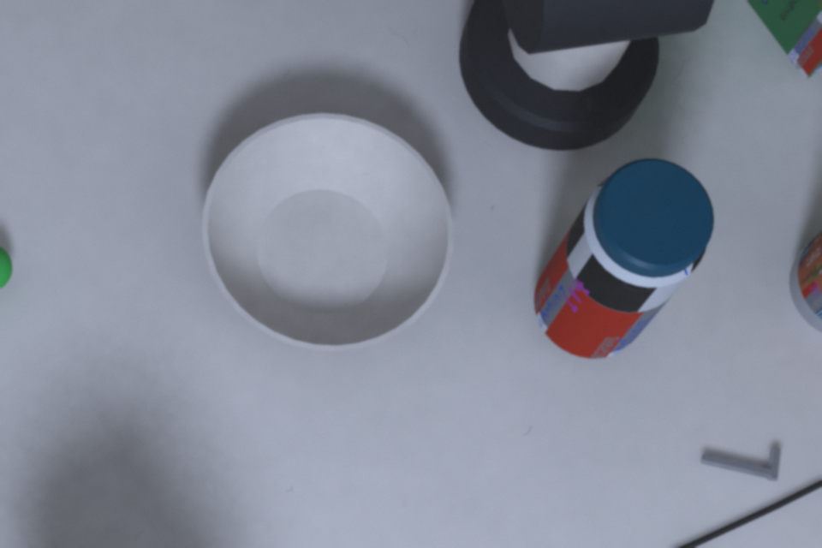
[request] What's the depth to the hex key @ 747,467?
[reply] 1075 mm.
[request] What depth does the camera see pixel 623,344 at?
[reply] 1068 mm.
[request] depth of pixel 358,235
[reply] 1088 mm.
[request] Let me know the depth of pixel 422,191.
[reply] 1076 mm.
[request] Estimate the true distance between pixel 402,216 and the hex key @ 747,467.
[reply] 229 mm.
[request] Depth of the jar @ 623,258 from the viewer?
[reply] 951 mm.
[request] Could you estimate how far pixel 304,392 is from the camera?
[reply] 1059 mm.
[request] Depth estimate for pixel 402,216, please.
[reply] 1086 mm.
